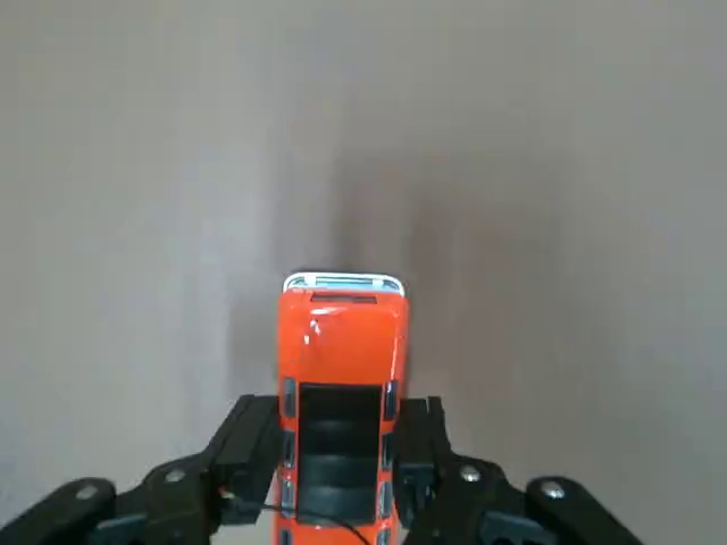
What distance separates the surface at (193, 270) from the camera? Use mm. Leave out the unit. 191
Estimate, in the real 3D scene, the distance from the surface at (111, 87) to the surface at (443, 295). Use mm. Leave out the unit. 168
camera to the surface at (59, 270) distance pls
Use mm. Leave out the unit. 188
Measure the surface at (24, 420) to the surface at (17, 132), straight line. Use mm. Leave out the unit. 124
